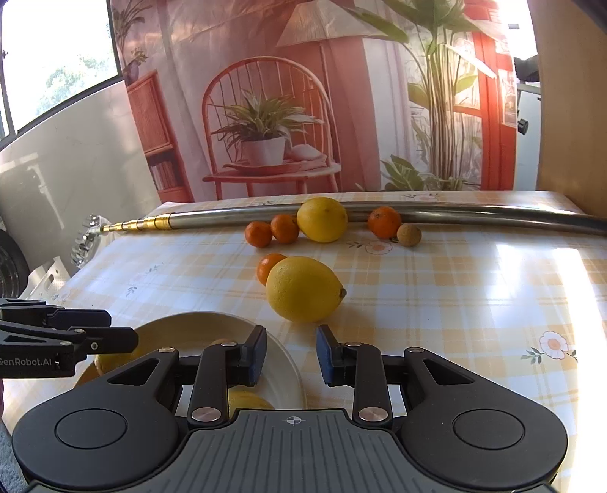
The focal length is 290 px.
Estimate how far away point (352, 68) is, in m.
0.570
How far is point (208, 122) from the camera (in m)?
0.788
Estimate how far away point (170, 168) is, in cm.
93.4
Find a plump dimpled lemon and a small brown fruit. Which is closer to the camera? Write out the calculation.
Plump dimpled lemon: at (304, 290), depth ≈ 21.5 cm
Small brown fruit: at (409, 235), depth ≈ 29.2 cm
Comparison: 21.5 < 29.2
Closer to the camera: plump dimpled lemon
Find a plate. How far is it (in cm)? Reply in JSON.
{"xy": [188, 332], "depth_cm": 23.1}
